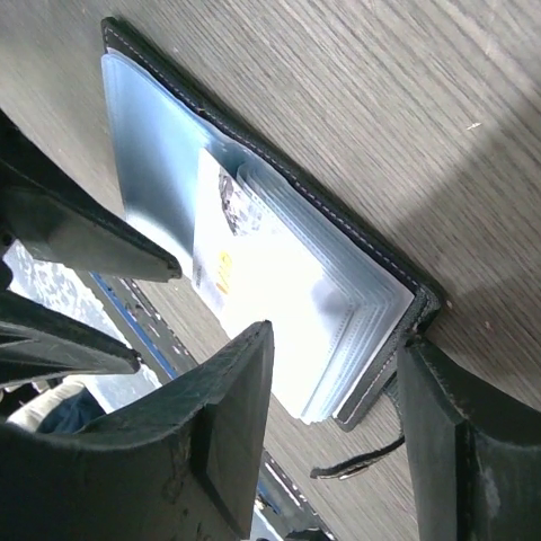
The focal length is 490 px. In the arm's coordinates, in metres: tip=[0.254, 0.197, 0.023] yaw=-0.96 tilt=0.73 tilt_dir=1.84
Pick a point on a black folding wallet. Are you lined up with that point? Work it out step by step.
Black folding wallet: at (125, 42)
Spot straight below the gripper: (339, 330)
Error right in the image ≈ -0.105 m
Error up in the image ≈ 0.068 m
Image right, in the arm's axes = (cos(yaw), sin(yaw)) = (cos(-0.96), sin(-0.96)) = (0.574, -0.819)
Image up, in the arm's axes = (-sin(yaw), cos(yaw)) = (0.819, 0.574)
Move = error right × image right + error up × image up = -0.105 × (0.574, -0.819) + 0.068 × (0.819, 0.574) = (-0.005, 0.125) m
New position = tip + move = (0.254, 0.197) + (-0.005, 0.125) = (0.249, 0.322) m
Length of the move = √((-0.005)² + 0.125²) = 0.125 m
Lined up (within 0.02 m)? 0.125 ≥ 0.02, so no
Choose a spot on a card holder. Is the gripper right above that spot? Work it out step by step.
Card holder: at (238, 141)
Spot straight below the gripper: (339, 330)
Error right in the image ≈ -0.049 m
Error up in the image ≈ 0.045 m
Image right, in the arm's axes = (cos(yaw), sin(yaw)) = (cos(-0.96), sin(-0.96)) = (0.574, -0.819)
Image up, in the arm's axes = (-sin(yaw), cos(yaw)) = (0.819, 0.574)
Move = error right × image right + error up × image up = -0.049 × (0.574, -0.819) + 0.045 × (0.819, 0.574) = (0.009, 0.066) m
New position = tip + move = (0.254, 0.197) + (0.009, 0.066) = (0.263, 0.263) m
Length of the move = √(0.009² + 0.066²) = 0.067 m
Lined up (within 0.02 m)? 0.067 ≥ 0.02, so no
